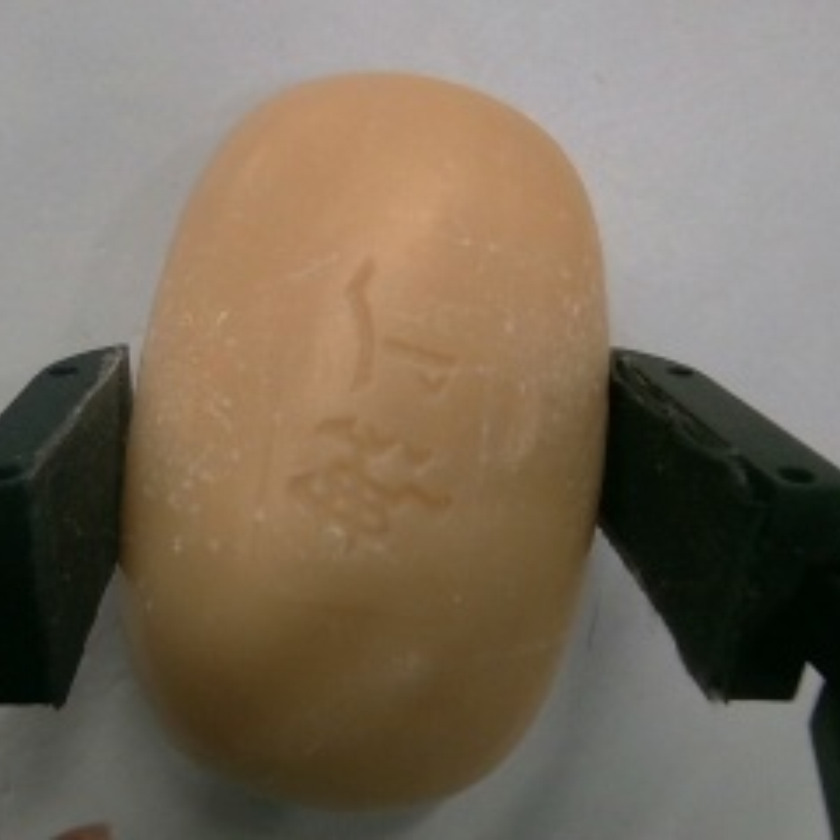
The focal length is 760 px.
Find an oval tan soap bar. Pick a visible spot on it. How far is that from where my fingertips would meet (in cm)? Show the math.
Where the fingertips would meet: pixel (348, 387), depth ≈ 10.8 cm
Oval tan soap bar: pixel (372, 397), depth ≈ 7.7 cm
Forward = object depth − fingertip depth = 7.7 − 10.8 = -3.1 cm
Right of the fingertips ≈ 0.1 cm
Down from the fingertips ≈ 0.2 cm
Distance = √(forward² + right² + down²) = √((-3.1)² + 0.1² + 0.2²) = 3.1 cm
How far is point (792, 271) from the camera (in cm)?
11.8
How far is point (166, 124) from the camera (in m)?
0.115
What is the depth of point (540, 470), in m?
0.082
